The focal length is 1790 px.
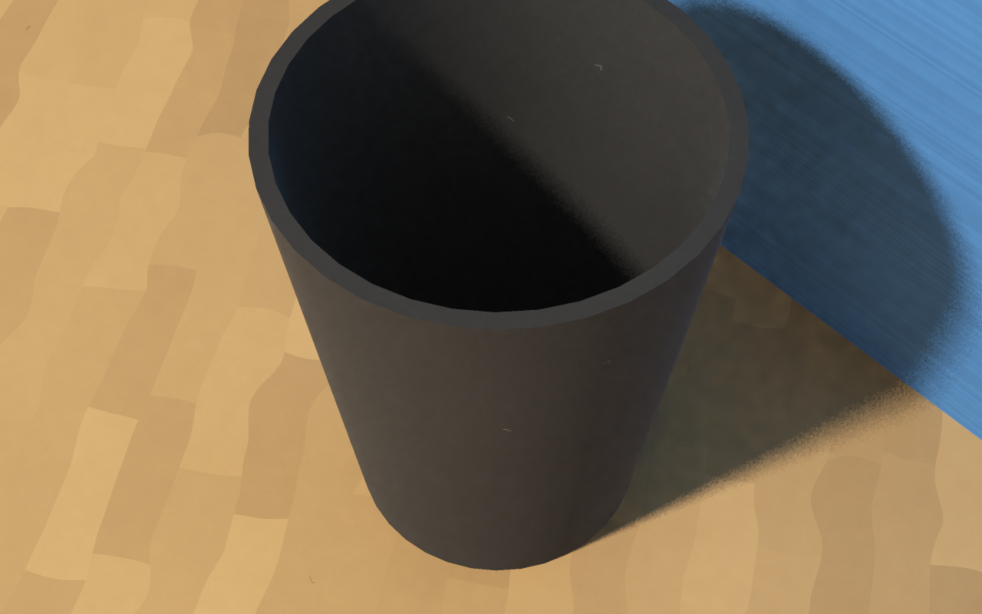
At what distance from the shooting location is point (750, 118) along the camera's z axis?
0.35 metres

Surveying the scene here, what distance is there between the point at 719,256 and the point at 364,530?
0.320ft

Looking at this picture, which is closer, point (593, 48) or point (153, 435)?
point (593, 48)

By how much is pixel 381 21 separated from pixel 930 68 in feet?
0.30

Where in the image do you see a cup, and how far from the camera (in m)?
[498,218], 0.338 m

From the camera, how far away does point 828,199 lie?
1.126 ft

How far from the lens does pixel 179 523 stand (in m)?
0.34

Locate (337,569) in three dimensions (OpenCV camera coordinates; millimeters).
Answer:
(-29, 49, 337)

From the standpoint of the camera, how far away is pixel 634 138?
30.9 centimetres

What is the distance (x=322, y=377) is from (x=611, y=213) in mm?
74

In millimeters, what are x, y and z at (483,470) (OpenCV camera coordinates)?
(-1, 27, 296)

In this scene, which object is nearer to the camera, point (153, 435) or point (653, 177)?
point (653, 177)

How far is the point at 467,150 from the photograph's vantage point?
32.4cm

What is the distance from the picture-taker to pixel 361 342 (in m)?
0.27

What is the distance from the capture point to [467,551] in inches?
12.97

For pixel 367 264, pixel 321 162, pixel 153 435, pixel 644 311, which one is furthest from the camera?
pixel 153 435

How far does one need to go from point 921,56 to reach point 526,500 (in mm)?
100

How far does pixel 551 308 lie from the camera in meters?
0.25
